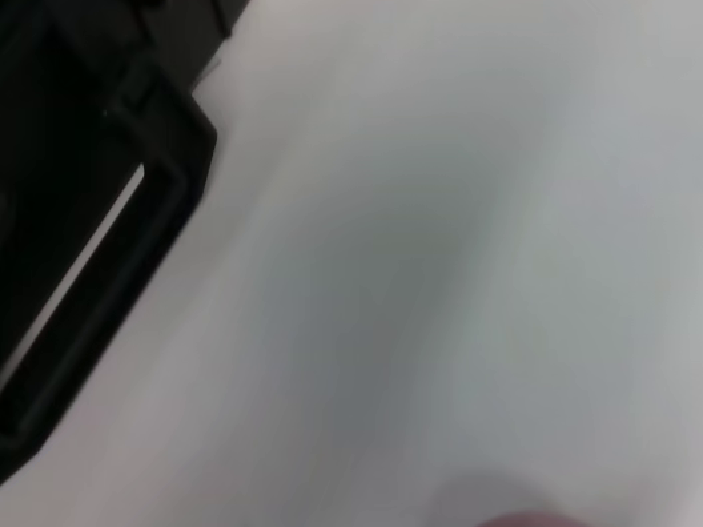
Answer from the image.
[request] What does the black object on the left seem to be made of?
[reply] Black plastic
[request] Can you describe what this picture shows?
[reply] A blurry close view of a plain white surface, with a black object at the upper left and a bit of something pinkish-red at the bottom edge.
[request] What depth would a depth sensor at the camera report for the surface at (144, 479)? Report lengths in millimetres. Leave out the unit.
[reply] 246
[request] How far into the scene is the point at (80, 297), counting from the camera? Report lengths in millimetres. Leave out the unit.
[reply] 236
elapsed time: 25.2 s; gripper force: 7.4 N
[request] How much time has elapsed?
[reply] The elapsed time is 25.2 s.
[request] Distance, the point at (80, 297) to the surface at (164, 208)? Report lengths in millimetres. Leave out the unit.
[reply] 34
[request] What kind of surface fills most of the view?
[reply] A plain white surface
